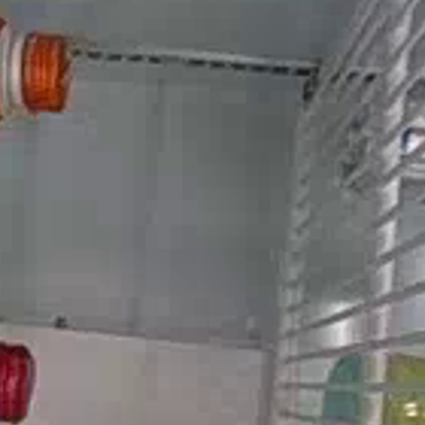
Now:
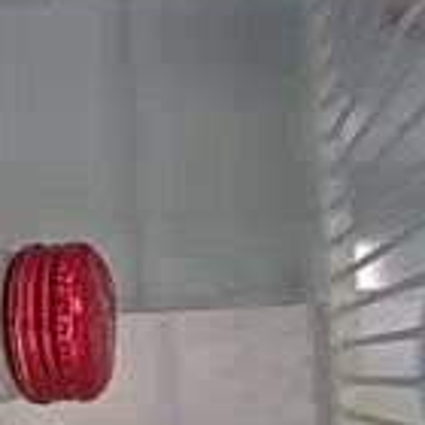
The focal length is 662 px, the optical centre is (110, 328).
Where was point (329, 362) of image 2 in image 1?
[271, 396]
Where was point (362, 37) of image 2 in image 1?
[327, 171]
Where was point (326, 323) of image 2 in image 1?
[274, 367]
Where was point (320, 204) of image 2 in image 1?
[284, 278]
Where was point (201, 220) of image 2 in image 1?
[193, 274]
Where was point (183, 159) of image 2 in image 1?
[187, 225]
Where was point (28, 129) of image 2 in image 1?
[72, 181]
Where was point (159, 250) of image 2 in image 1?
[157, 291]
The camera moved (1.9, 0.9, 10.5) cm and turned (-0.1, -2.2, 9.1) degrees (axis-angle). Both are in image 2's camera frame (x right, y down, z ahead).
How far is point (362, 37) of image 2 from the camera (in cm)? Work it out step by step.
Same point in image 1: (327, 171)
Lens distortion: small
With the camera's turn undone = (327, 171) rotated by (0.1, 2.2, -9.1) degrees = (327, 133)
Shift in y = 133 - 37 = 96 px
Pixels from centre = 133 - 328 = -195 px
Depth = (focal length * move down - pixels from centre * move ahead) / shift = (662 * 0.9 - (-195) * 10.5) / 96 = (595.8 - (-2047.5)) / 96 = 2643.3 / 96 = 27.5 cm
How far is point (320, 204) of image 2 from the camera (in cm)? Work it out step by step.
Same point in image 1: (284, 278)
Lens distortion: small
With the camera's turn undone = (284, 278) rotated by (0.1, 2.2, -9.1) degrees = (301, 247)
Shift in y = 247 - 204 = 43 px
Pixels from centre = 247 - 328 = -81 px
Depth = (focal length * move down - pixels from centre * move ahead) / shift = (662 * 0.9 - (-81) * 10.5) / 43 = (595.8 - (-850.5)) / 43 = 1446.3 / 43 = 33.6 cm
